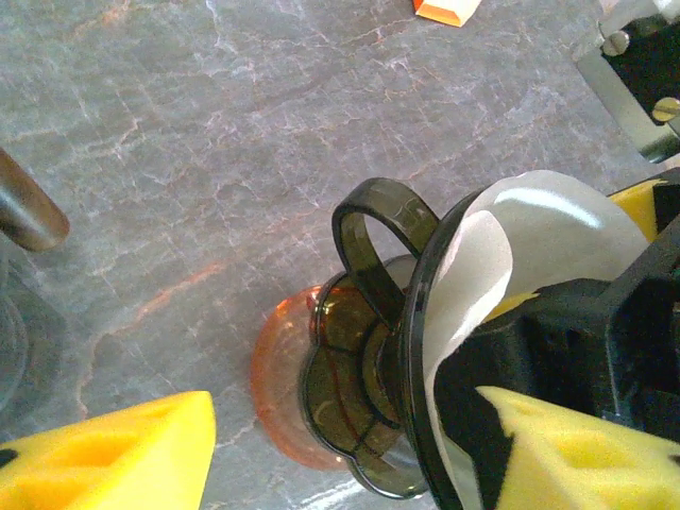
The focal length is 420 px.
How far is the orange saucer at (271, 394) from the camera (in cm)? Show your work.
Actual size ≈ 9.0 cm
Edges: (279, 304), (303, 465)
Apparent size = sqrt((303 - 279)^2 + (465 - 304)^2) = 163 px
Distance = focal length * actual size / apparent size = 420 * 9.0 / 163 = 23.2 cm
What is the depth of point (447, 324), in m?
0.093
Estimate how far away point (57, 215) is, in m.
0.180
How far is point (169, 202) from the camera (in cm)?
24.0
